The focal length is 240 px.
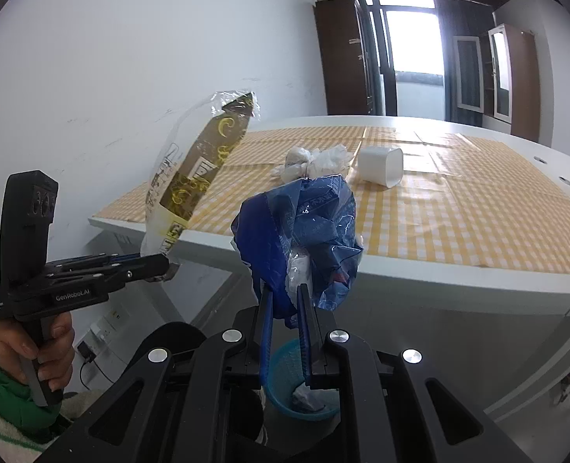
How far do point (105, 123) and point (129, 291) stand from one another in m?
0.574

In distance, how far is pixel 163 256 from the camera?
0.620ft

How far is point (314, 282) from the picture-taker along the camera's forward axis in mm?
127

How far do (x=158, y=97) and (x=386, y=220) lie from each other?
86.1 centimetres

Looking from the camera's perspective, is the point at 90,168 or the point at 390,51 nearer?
the point at 90,168

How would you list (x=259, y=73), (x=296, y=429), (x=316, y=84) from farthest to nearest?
(x=316, y=84) > (x=259, y=73) > (x=296, y=429)

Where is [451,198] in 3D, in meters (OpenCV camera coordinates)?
(0.245, -0.050, 0.290)

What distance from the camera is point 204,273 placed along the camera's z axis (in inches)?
42.02

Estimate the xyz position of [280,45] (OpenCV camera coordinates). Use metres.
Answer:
(-0.029, -1.331, 1.331)

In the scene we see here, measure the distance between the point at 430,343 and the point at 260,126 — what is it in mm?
1249

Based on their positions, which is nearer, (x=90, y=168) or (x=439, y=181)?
(x=439, y=181)

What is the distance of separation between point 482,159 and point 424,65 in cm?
330.4

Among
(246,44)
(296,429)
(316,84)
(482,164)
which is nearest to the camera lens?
(482,164)

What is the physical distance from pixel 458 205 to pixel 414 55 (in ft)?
11.898

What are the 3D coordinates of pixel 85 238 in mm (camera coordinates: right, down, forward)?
(-606, 20, 539)

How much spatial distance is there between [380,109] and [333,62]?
120.9 centimetres

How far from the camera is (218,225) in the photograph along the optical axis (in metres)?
0.316

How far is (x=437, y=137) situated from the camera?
60.8 centimetres

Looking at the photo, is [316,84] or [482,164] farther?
[316,84]

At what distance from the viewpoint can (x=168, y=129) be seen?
30.03 inches

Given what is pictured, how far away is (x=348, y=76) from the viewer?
6.662 ft

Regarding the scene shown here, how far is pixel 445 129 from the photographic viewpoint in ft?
2.443

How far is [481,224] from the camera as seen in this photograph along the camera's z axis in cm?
22.7
